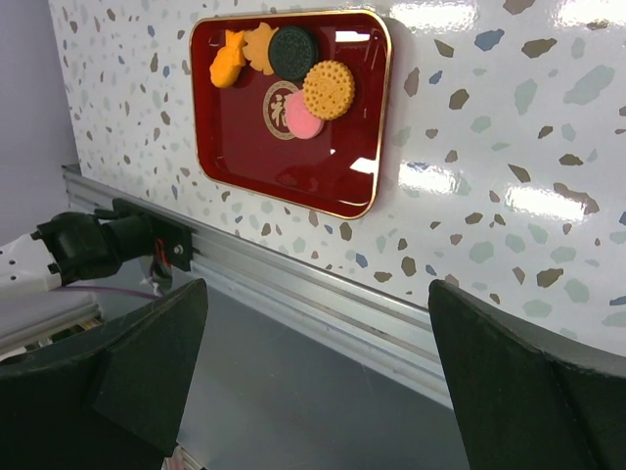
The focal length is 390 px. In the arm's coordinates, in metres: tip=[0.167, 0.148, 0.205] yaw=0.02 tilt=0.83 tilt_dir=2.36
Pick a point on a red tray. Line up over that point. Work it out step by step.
Red tray: pixel (327, 173)
Going straight down, the gripper lands at: (472, 200)
Error right in the image ≈ -0.137 m
Error up in the image ≈ 0.009 m
Image right, in the arm's axes = (cos(yaw), sin(yaw)) = (cos(0.02), sin(0.02)) = (1.000, 0.020)
Image up, in the arm's axes = (-sin(yaw), cos(yaw)) = (-0.020, 1.000)
Move = error right · image right + error up · image up = -0.137 · (1.000, 0.020) + 0.009 · (-0.020, 1.000) = (-0.137, 0.006) m
New position = tip + move = (0.167, 0.148) + (-0.137, 0.006) = (0.030, 0.154) m
Distance to move = √((-0.137)² + 0.006²) = 0.137 m
Already lined up (within 0.02 m)? 0.137 ≥ 0.02, so no
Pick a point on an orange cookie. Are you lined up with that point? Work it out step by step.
Orange cookie: pixel (329, 82)
Going straight down, the gripper lands at: (472, 200)
Error right in the image ≈ -0.122 m
Error up in the image ≈ 0.088 m
Image right, in the arm's axes = (cos(yaw), sin(yaw)) = (cos(0.02), sin(0.02)) = (1.000, 0.020)
Image up, in the arm's axes = (-sin(yaw), cos(yaw)) = (-0.020, 1.000)
Move = error right · image right + error up · image up = -0.122 · (1.000, 0.020) + 0.088 · (-0.020, 1.000) = (-0.124, 0.086) m
New position = tip + move = (0.167, 0.148) + (-0.124, 0.086) = (0.043, 0.234) m
Distance to move = √((-0.124)² + 0.086²) = 0.151 m
Lined up (within 0.02 m)? 0.151 ≥ 0.02, so no
